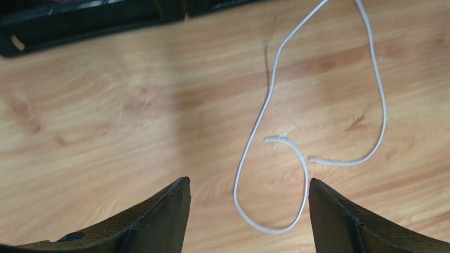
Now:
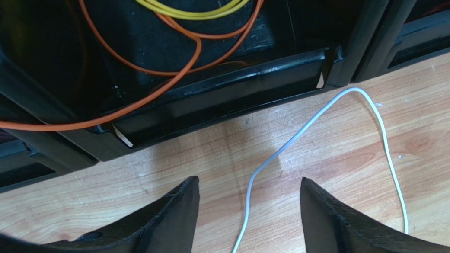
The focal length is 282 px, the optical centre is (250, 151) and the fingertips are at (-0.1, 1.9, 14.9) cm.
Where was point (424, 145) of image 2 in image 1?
[399, 52]
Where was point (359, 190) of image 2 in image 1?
[351, 82]
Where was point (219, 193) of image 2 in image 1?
[253, 70]
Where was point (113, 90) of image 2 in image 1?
out of view
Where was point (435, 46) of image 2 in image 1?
out of view
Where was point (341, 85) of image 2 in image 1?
out of view
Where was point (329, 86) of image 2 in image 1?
out of view
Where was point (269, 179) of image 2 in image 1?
[287, 64]
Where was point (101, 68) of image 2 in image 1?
out of view
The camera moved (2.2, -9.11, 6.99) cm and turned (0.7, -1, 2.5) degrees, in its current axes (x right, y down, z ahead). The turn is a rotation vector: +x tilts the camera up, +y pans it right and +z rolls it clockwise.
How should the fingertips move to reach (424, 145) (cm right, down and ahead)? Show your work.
In image 1: (399, 52)
Lens distortion: small
Without the rotation = (399, 52) rotated by (-0.7, 1, -2.5) degrees = (400, 48)
Parallax in y = 48 - 145 = -97 px
Pixels from centre = 48 - 151 = -103 px
Depth = (focal length · move down - pixels from centre · move ahead) / parallax = (282 · (-9.11) - (-103) · 6.99) / (-97) = (-2569.02 - (-719.97)) / (-97) = -1849.05 / (-97) = 19.1 cm
Right of the camera = (x - centre x) · depth / focal length = (424 - 250) · 19.1 / 282 = 11.8 cm
Down from the camera = (y - centre y) · depth / focal length = (145 - 151) · 19.1 / 282 = -0.4 cm
Offset = (right, down, depth) - fingertips = (11.8, -0.4, 19.1) - (-0.1, 1.9, 14.9) = (11.9, -2.3, 4.2) cm
Between the fingers? no
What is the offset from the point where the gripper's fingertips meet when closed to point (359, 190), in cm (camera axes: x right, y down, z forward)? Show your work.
In image 1: (351, 82)
Lens distortion: small
Without the rotation = (351, 82) rotated by (-0.7, 1, -2.5) degrees = (353, 81)
Parallax in y = 81 - 190 = -109 px
Pixels from centre = 81 - 151 = -70 px
Depth = (focal length · move down - pixels from centre · move ahead) / parallax = (282 · (-9.11) - (-70) · 6.99) / (-109) = (-2569.02 - (-489.3)) / (-109) = -2079.72 / (-109) = 19.1 cm
Right of the camera = (x - centre x) · depth / focal length = (359 - 250) · 19.1 / 282 = 7.4 cm
Down from the camera = (y - centre y) · depth / focal length = (190 - 151) · 19.1 / 282 = 2.6 cm
Offset = (right, down, depth) - fingertips = (7.4, 2.6, 19.1) - (-0.1, 1.9, 14.9) = (7.5, 0.7, 4.2) cm
Between the fingers? no
